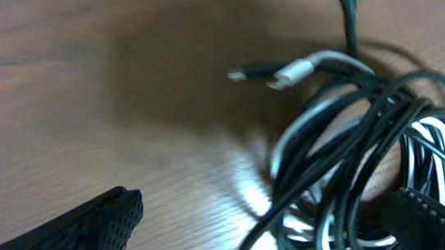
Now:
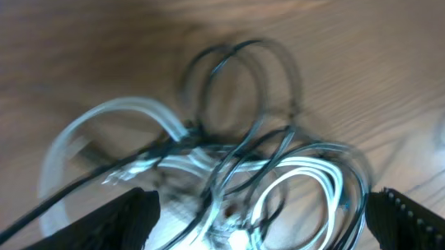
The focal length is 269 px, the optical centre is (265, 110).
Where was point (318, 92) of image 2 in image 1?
out of view
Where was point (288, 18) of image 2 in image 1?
out of view
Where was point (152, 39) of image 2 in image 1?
out of view
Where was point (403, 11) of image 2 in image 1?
out of view
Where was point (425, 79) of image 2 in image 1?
out of view
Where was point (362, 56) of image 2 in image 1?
out of view
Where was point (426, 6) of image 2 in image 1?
out of view
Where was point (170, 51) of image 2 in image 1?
out of view
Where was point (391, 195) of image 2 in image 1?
on the gripper
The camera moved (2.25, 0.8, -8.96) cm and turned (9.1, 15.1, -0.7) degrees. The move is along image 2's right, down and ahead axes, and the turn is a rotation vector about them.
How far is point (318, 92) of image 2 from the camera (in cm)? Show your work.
Match in image 1: out of view, so can't triangulate
Depth by eye ≈ 28.6 cm
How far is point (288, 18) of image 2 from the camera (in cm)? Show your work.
Match in image 1: out of view, so can't triangulate
Depth by eye ≈ 28.4 cm
